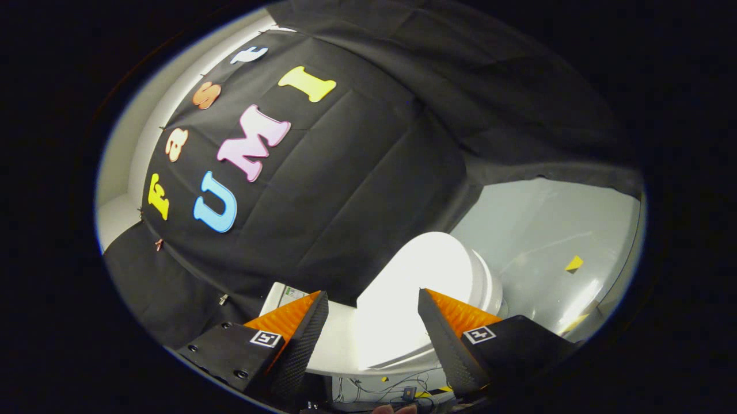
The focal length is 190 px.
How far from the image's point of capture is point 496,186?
2.654 feet

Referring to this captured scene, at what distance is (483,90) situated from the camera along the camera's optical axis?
1.540 ft

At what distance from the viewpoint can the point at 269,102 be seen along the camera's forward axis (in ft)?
2.143

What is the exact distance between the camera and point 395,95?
0.737 meters

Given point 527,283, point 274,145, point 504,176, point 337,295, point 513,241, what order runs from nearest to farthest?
point 527,283
point 513,241
point 274,145
point 504,176
point 337,295

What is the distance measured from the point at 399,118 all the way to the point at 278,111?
1.911 ft

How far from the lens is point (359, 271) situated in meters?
1.025

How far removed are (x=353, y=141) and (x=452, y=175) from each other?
56.0 cm

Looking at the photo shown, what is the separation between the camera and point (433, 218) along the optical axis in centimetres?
100.0

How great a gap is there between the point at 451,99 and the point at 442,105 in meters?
0.072

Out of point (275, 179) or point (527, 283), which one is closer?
point (527, 283)

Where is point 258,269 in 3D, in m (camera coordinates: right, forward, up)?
(-0.677, 0.919, -0.373)

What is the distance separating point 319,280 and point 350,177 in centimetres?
67.9

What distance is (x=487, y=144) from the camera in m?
0.777

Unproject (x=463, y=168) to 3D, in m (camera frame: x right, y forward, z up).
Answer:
(0.503, 0.950, 0.297)

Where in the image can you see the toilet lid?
(414, 287)

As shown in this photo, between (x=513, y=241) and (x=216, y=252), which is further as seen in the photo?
(x=216, y=252)

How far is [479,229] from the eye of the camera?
79.8 centimetres
